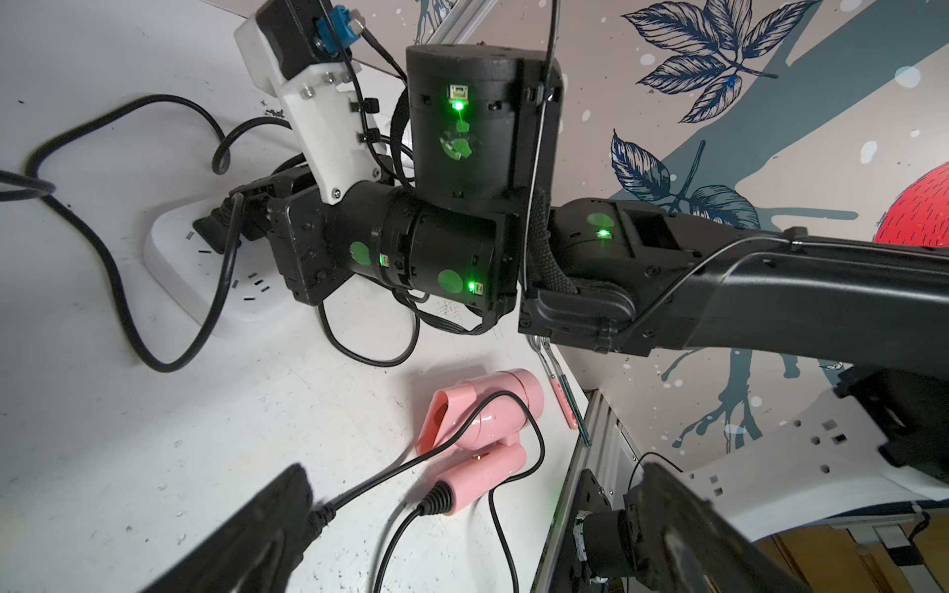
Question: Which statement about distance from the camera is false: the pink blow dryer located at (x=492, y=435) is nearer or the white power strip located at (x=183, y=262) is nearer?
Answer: the pink blow dryer is nearer

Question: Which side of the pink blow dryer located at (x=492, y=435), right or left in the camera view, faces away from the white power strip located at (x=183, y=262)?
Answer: right

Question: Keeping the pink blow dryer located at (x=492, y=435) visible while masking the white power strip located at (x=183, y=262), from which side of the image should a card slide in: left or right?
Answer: left

